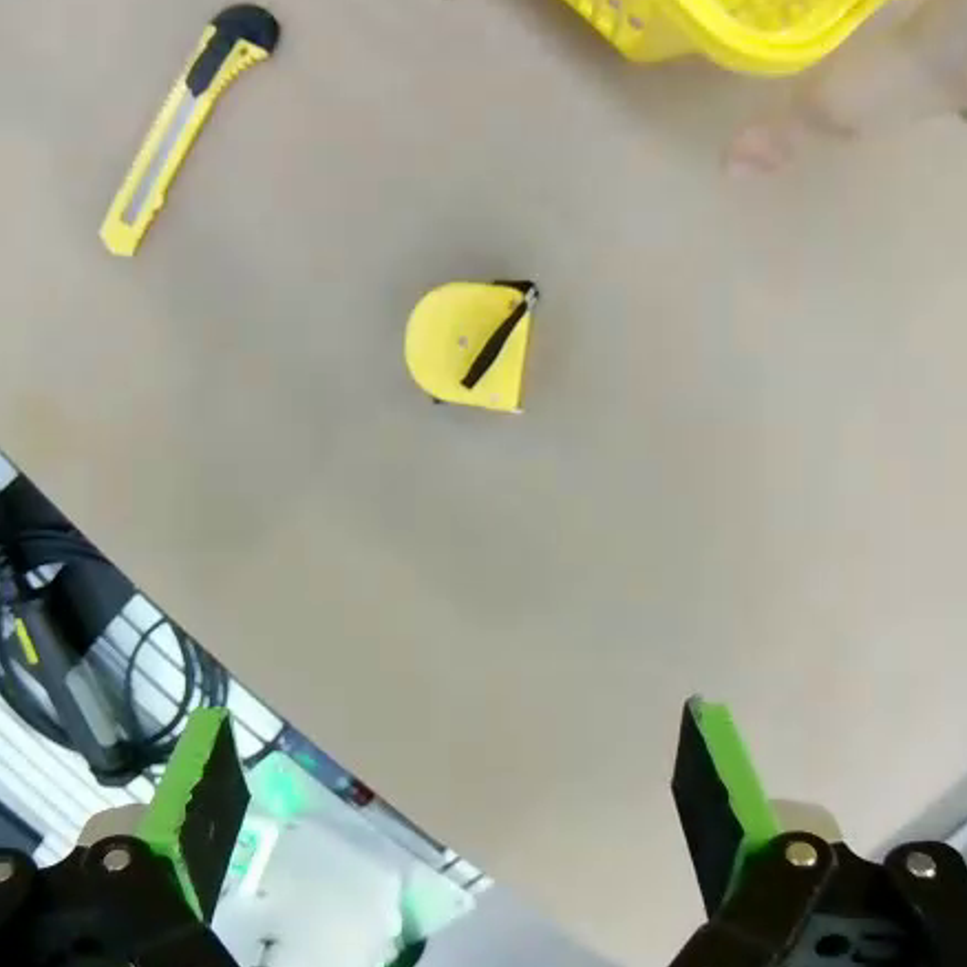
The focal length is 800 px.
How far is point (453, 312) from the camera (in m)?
0.369
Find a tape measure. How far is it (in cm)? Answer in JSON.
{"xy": [469, 347], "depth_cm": 37.4}
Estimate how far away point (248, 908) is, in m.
0.553
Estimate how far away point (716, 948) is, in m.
0.073
